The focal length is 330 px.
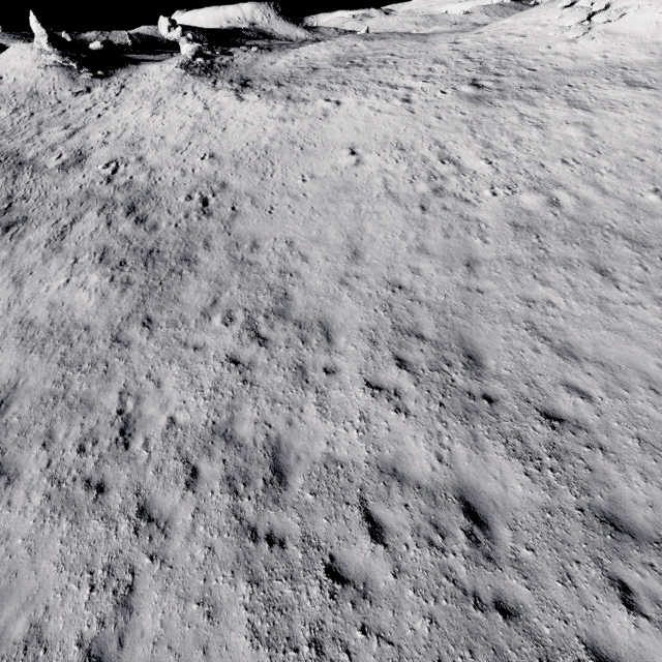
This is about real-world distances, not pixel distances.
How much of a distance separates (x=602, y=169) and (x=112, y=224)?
71.7ft

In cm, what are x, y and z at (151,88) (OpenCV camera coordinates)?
(-1657, -2240, 3056)

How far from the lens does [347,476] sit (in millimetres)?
7160

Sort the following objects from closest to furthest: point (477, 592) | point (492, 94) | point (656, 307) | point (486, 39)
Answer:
point (477, 592), point (656, 307), point (492, 94), point (486, 39)

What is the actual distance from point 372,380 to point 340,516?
336 cm

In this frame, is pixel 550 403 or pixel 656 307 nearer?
pixel 550 403

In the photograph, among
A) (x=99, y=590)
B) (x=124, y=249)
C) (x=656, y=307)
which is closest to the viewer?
(x=99, y=590)

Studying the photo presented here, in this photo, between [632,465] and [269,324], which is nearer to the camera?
[632,465]

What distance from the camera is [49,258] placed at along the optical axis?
13750 mm

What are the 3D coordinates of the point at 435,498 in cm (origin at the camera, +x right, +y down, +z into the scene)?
(213, 339, 672)

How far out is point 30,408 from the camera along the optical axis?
904cm

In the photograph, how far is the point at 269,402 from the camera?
8555 millimetres

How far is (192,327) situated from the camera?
416 inches

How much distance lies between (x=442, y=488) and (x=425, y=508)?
0.55 m

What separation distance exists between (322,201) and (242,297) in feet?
21.7

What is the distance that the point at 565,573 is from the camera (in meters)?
5.68

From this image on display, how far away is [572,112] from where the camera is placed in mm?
17719

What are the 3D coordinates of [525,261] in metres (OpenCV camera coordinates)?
(6.79, -2.43, 11.53)

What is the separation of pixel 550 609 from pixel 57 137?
114ft

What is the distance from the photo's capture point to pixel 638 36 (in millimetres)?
20969

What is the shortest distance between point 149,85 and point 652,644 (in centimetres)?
4433

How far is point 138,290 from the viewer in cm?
1199
